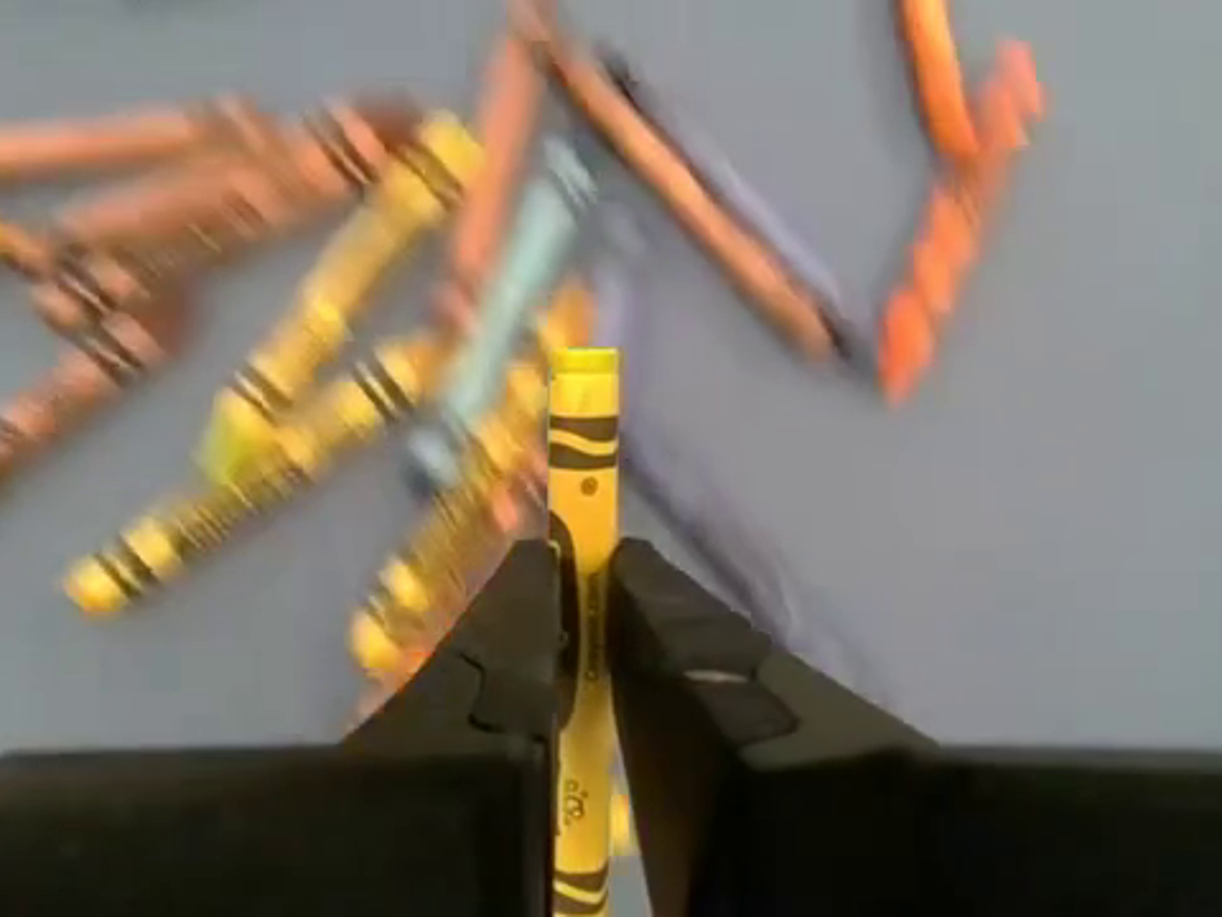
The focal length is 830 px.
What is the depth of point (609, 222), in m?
0.188
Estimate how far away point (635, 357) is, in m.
0.185
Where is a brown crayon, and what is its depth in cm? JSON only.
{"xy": [126, 345], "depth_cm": 16.8}
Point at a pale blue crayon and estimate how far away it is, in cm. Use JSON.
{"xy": [561, 192], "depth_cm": 18.6}
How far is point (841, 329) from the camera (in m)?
0.190
